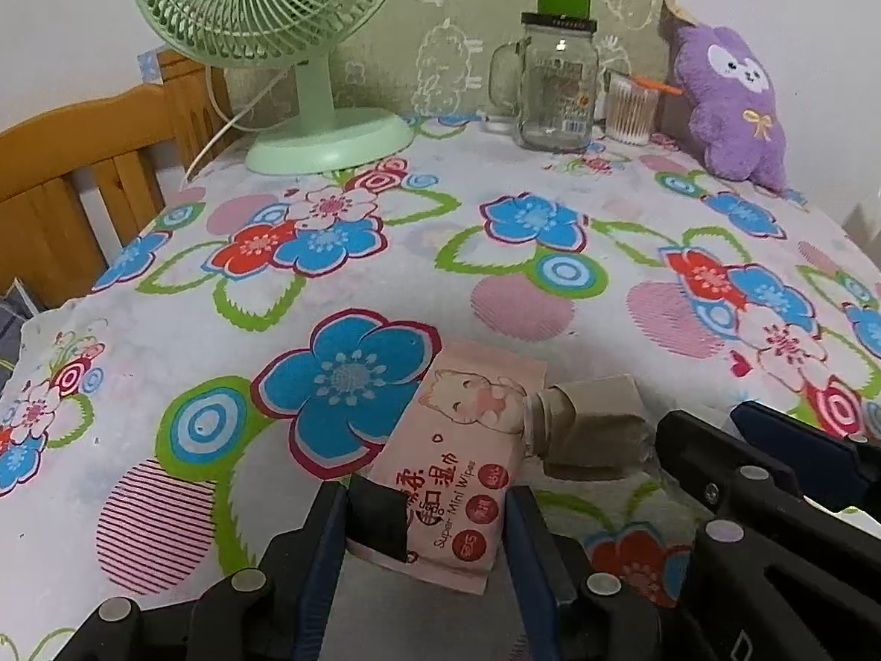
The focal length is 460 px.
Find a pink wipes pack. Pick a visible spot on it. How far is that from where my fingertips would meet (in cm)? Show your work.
Where the fingertips would meet: pixel (421, 497), depth ≈ 13.1 cm
Pink wipes pack: pixel (453, 460), depth ≈ 12.6 cm
Ahead = object depth - fingertip depth = 12.6 - 13.1 = -0.5 cm
Right of the fingertips ≈ 0.9 cm
Down from the fingertips ≈ -1.2 cm
Distance = √(ahead² + right² + down²) = √((-0.5)² + 0.9² + (-1.2)²) = 1.6 cm
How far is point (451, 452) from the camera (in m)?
0.128
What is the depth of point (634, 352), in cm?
20.4
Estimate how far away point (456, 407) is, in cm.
14.0
